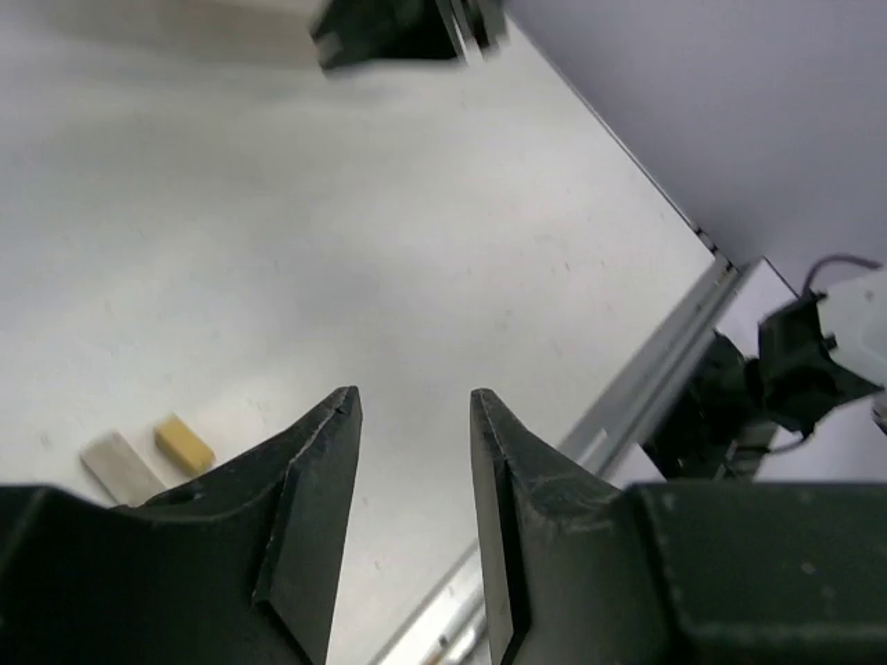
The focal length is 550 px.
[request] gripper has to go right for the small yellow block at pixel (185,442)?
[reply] no
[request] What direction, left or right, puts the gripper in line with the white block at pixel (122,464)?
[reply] left
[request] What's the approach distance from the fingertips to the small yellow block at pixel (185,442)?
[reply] 56 mm
